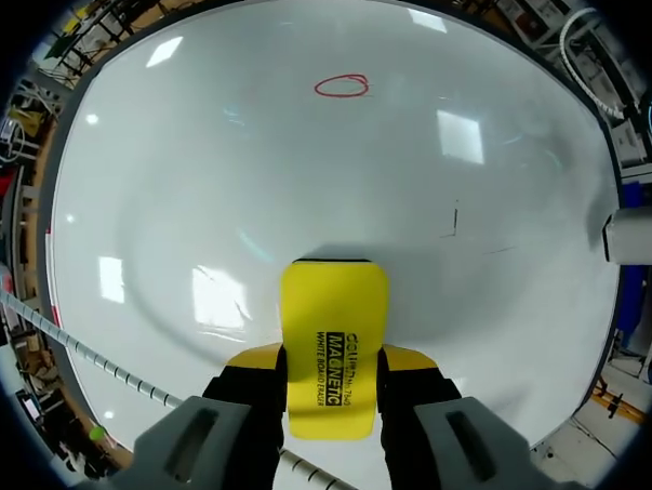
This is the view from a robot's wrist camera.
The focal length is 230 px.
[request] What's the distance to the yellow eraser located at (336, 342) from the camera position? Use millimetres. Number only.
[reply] 93
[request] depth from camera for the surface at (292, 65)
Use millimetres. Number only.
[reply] 124
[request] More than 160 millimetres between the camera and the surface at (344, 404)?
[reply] No
